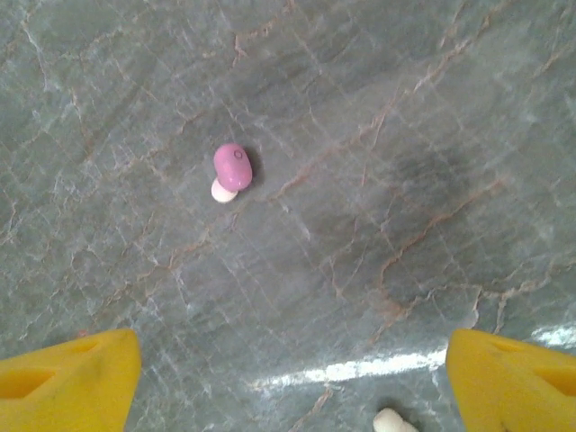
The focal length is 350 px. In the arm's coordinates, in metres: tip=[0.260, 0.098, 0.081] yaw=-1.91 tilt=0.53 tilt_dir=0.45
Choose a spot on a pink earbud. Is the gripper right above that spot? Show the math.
Pink earbud: pixel (232, 166)
Where the gripper would land: (351, 280)
Gap right in the picture ≈ -0.050 m
Gap up in the picture ≈ 0.049 m
Picture right, in the arm's axes = (cos(yaw), sin(yaw)) = (cos(-1.91), sin(-1.91)) = (-0.333, -0.943)
Picture up, in the arm's axes = (-sin(yaw), cos(yaw)) = (0.943, -0.333)
Move = gap right * picture right + gap up * picture up = -0.050 * (-0.333, -0.943) + 0.049 * (0.943, -0.333) = (0.063, 0.031) m
New position = tip + move = (0.260, 0.098) + (0.063, 0.031) = (0.323, 0.129) m
Length of the move = sqrt(0.063^2 + 0.031^2) = 0.070 m
Lined up (within 0.02 m)? 0.070 >= 0.02, so no
